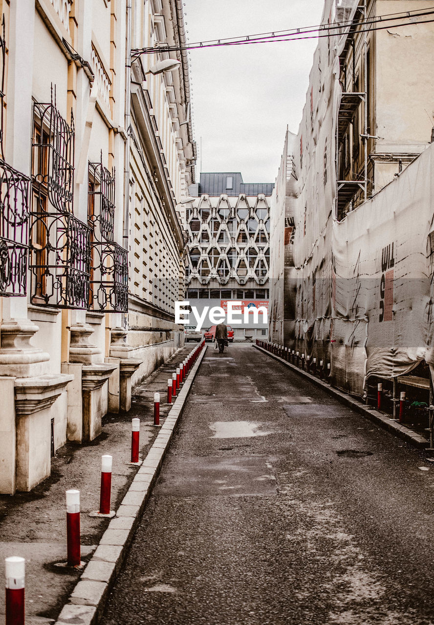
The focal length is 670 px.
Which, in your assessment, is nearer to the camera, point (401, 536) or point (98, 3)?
point (401, 536)

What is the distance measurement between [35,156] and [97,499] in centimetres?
420

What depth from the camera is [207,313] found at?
75.8 m

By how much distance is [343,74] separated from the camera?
2317 centimetres

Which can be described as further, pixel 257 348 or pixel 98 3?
pixel 257 348

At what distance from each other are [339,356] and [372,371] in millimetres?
3916

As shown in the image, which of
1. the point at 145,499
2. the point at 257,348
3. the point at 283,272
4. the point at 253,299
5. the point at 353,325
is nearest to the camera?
the point at 145,499

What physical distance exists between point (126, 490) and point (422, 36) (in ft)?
53.5

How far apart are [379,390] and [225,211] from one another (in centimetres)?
6621

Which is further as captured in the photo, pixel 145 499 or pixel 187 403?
pixel 187 403

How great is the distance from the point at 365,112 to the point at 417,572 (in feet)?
53.0

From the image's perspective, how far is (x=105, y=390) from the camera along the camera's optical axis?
11.2 m

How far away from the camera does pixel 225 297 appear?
3017 inches

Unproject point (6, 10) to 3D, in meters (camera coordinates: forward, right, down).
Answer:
(6.68, -2.09, -3.01)

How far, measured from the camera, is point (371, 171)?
18.5m

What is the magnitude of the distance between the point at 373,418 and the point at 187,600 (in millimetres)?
8269

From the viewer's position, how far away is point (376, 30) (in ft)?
60.1

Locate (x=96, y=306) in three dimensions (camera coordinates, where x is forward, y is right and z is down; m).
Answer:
(11.86, -2.13, -0.10)

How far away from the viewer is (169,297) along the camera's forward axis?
33500mm

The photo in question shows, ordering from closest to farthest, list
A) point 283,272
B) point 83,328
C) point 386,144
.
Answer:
point 83,328 → point 386,144 → point 283,272

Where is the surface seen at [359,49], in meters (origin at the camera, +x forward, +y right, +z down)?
(20.78, 4.41, -8.13)

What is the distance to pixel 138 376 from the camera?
53.8 ft

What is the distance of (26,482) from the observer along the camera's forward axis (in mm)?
6273
